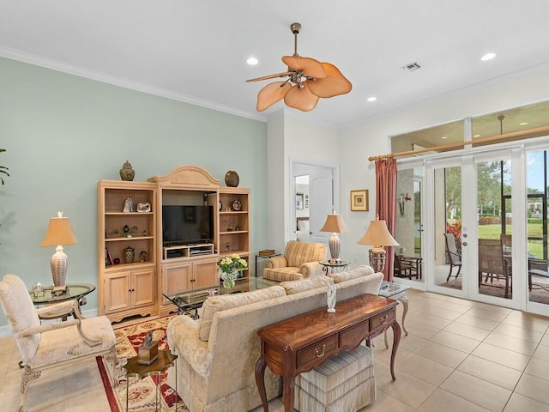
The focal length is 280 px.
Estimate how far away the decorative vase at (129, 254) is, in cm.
407.8
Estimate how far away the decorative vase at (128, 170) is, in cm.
397.5
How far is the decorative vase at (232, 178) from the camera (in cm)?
507.0
